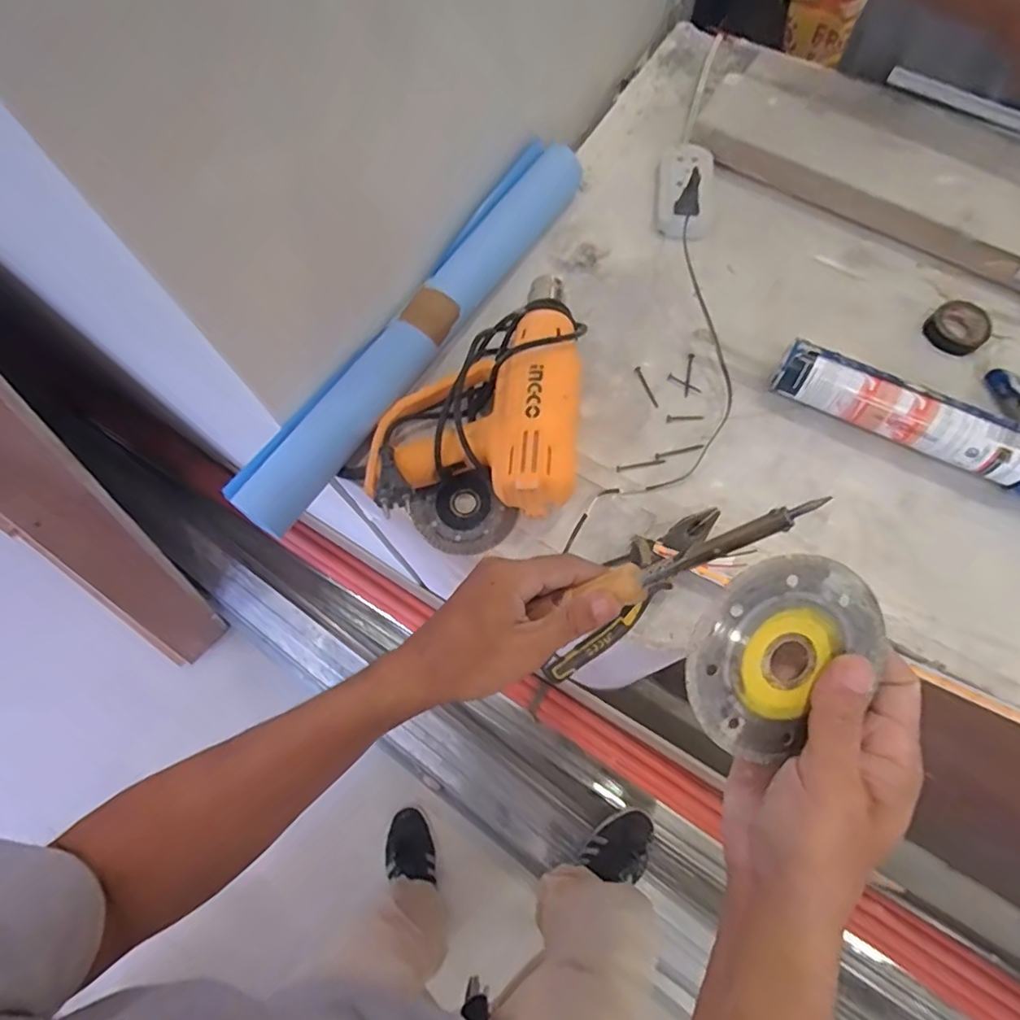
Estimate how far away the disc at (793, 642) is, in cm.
26.0
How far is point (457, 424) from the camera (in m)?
0.49
